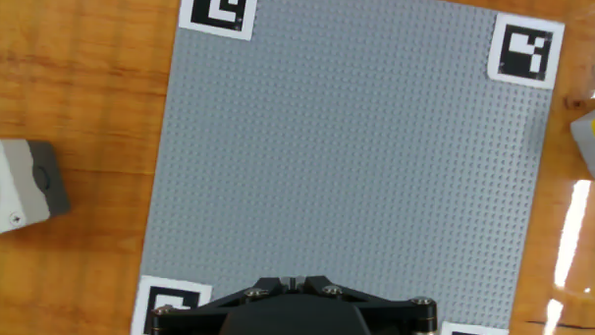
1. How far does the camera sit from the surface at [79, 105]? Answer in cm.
The camera is 41.7 cm from the surface at [79, 105].
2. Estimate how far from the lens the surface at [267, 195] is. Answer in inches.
The camera is 16.8 in from the surface at [267, 195].
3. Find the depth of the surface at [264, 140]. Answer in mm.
The depth is 427 mm.
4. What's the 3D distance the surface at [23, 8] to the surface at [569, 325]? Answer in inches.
Approximately 24.4 in.
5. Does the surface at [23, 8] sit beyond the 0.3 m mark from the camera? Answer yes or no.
Yes.
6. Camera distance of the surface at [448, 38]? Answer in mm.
About 432 mm.
